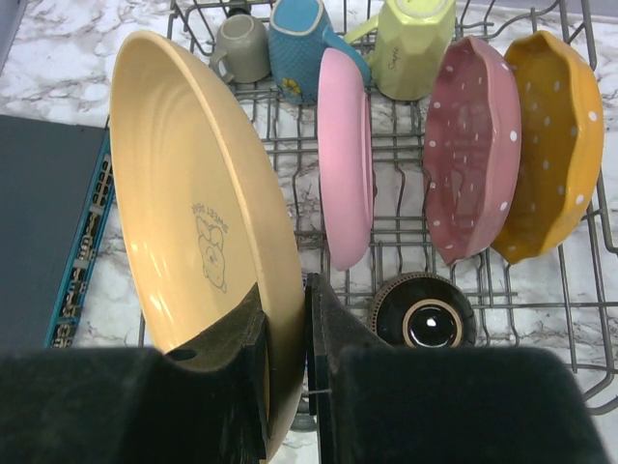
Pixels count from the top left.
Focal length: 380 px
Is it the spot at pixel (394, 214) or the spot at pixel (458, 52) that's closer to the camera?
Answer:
The nearer one is the spot at pixel (458, 52).
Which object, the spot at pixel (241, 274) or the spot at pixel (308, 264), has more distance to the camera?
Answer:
the spot at pixel (308, 264)
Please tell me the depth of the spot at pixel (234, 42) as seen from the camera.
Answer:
About 0.428m from the camera.
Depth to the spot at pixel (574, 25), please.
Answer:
The spot at pixel (574, 25) sits about 0.459m away.
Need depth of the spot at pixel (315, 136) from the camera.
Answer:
Somewhere near 0.462m.
